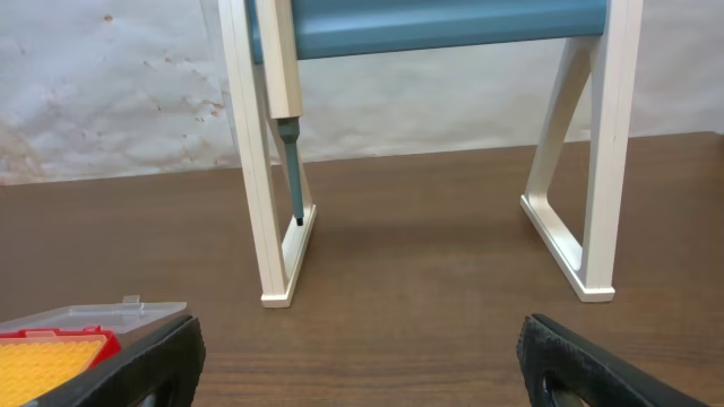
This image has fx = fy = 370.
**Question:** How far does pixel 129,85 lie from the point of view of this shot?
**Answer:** 57 cm or so.

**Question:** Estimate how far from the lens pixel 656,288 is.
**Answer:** Estimated at 32 cm.

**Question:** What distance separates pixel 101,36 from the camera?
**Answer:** 55 cm from the camera.

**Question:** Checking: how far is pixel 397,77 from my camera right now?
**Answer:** The depth is 56 cm.

